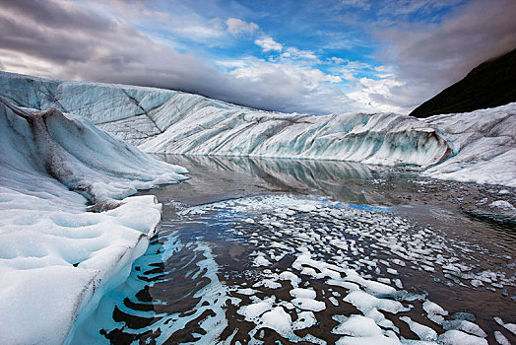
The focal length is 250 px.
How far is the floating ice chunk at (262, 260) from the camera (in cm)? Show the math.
Endpoints: (257, 254), (267, 266)
Physical span: about 24.2 cm
Span in pixels = sqrt((267 - 257)^2 + (266 - 254)^2) = 16 px
Depth = focal length * physical span / span in pixels = 250 * 24.2 / 16 = 378.1 cm
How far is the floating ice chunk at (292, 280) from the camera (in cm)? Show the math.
Endpoints: (279, 275), (298, 286)
Physical span: about 31.2 cm
Span in pixels = sqrt((298 - 279)^2 + (286 - 275)^2) = 22 px
Depth = focal length * physical span / span in pixels = 250 * 31.2 / 22 = 354.5 cm
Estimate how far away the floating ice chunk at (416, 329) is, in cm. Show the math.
Endpoints: (399, 318), (437, 337)
Physical span: about 41.8 cm
Span in pixels = sqrt((437 - 399)^2 + (337 - 318)^2) = 42 px
Depth = focal length * physical span / span in pixels = 250 * 41.8 / 42 = 248.8 cm
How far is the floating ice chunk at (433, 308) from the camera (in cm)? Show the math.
Endpoints: (422, 305), (448, 313)
Physical span: about 30.6 cm
Span in pixels = sqrt((448 - 422)^2 + (313 - 305)^2) = 27 px
Depth = focal length * physical span / span in pixels = 250 * 30.6 / 27 = 283.3 cm
